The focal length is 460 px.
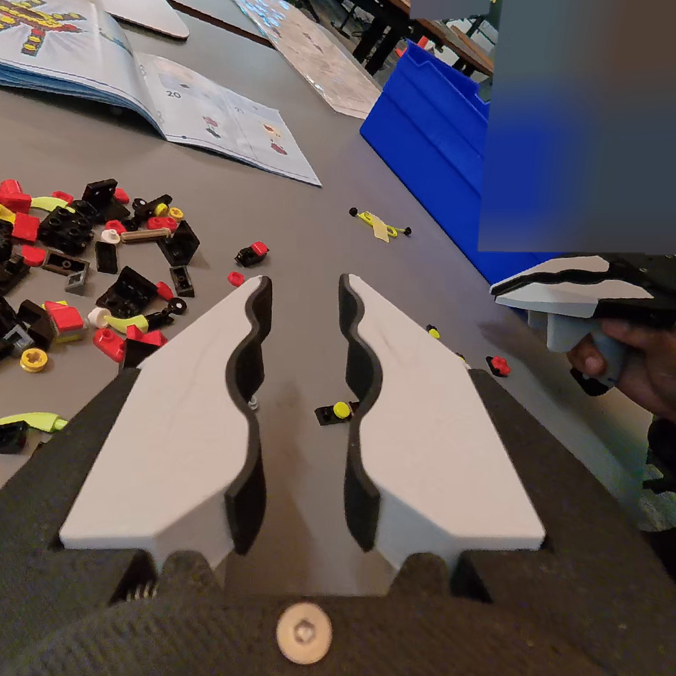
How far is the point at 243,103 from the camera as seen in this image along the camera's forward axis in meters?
0.377

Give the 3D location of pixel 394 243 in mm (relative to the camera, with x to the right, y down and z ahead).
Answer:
(47, -84, 398)

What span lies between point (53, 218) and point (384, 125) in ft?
1.343

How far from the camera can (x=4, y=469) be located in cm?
13.0

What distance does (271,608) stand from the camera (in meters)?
0.053

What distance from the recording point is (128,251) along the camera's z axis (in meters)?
0.206

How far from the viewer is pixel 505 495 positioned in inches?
2.83

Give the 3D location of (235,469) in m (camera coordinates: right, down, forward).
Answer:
(-0.016, 0.020, 0.073)

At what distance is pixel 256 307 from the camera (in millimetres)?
111

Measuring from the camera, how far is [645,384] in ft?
1.275

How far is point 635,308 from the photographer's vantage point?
324 millimetres

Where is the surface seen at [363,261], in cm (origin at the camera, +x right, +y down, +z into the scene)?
(1.8, -5.9, 34.5)

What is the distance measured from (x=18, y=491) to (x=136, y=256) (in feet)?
0.525

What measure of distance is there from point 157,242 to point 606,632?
21.9 cm

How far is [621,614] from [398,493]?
0.029 metres

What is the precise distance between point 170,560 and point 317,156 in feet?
1.316

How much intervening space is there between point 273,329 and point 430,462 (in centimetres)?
17.1

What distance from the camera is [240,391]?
0.097 m
